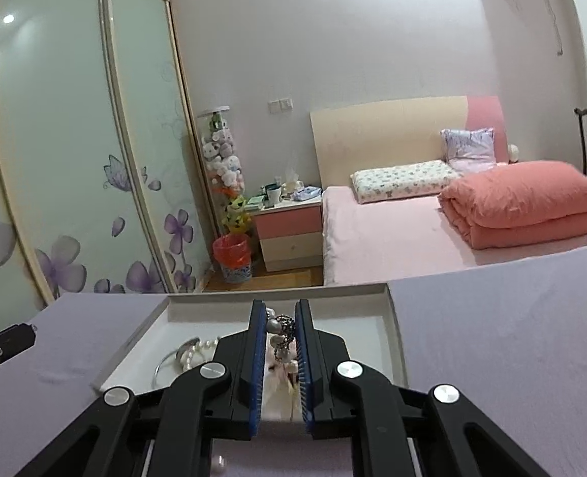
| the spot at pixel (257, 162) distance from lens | 7.5 ft |
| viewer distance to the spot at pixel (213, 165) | 6.9 ft |
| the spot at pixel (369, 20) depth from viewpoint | 5.9 ft |
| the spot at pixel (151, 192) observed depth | 5.4 ft |
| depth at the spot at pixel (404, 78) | 6.4 ft |
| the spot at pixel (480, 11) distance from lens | 5.4 ft |
